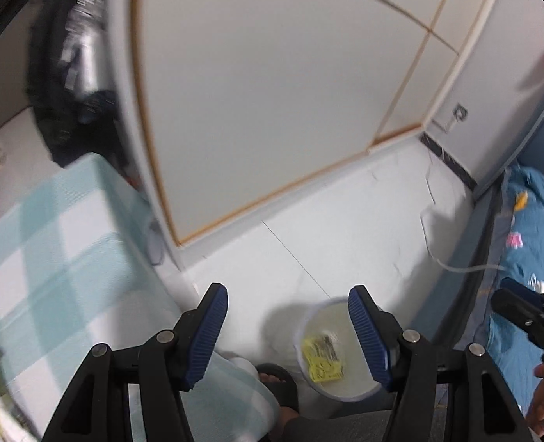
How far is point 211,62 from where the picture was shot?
0.260m

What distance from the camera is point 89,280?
180 mm

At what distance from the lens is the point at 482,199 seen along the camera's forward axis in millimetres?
902

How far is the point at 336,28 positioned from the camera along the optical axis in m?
0.315

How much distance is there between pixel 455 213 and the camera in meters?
0.953

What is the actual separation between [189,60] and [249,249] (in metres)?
0.534

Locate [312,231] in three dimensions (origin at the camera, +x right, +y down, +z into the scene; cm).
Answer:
(13.0, 3.3, 75.9)

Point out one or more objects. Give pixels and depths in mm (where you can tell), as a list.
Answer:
- teal checked cloth (52, 253)
- dark sandal (281, 384): 433 mm
- blue quilt (540, 229)
- wrapper (324, 362): 485 mm
- white cable (456, 269)
- grey trouser leg (349, 440)

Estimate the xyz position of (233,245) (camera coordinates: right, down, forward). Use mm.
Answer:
(-112, 71, 689)

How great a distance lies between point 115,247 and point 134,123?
0.528ft

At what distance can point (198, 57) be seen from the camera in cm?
24.3

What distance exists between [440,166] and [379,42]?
1110 millimetres

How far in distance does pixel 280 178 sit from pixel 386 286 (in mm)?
470

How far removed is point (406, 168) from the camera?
1072 mm

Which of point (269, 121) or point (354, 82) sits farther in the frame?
point (354, 82)

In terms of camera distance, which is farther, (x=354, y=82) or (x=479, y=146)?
(x=479, y=146)

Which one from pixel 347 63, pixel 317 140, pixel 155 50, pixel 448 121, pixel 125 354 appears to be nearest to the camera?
pixel 125 354

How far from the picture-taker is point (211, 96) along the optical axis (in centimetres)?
30.8
